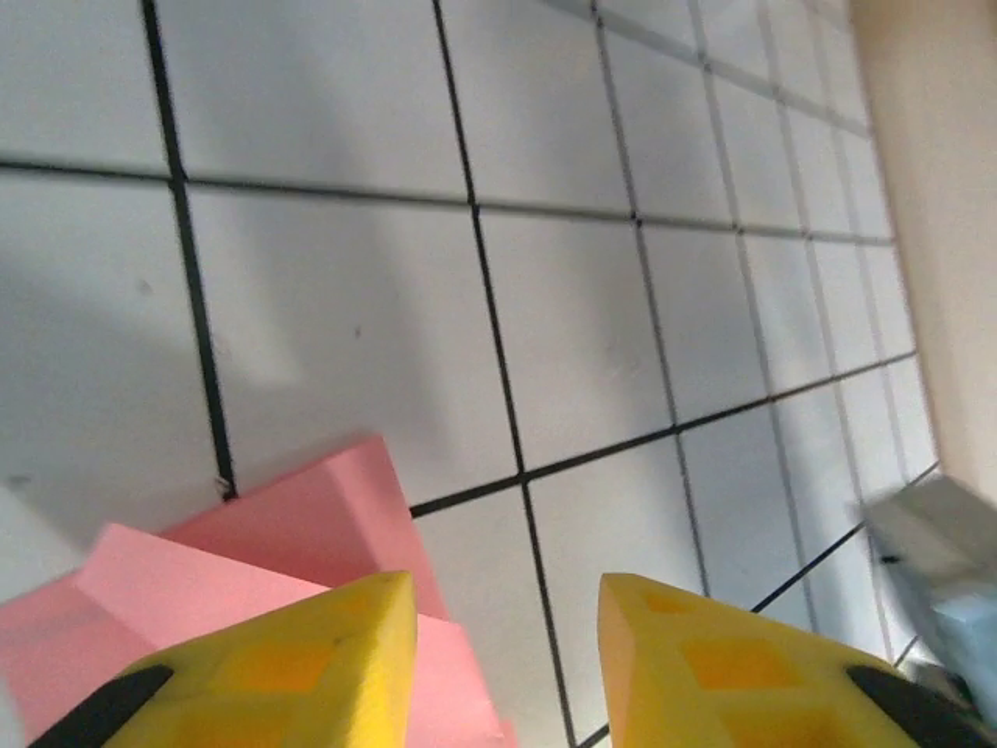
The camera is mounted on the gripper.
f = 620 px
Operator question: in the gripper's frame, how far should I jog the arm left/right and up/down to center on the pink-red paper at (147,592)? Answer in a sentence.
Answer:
You'd move 82 mm left and 35 mm down.
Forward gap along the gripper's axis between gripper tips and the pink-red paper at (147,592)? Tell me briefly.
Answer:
35 mm or so.
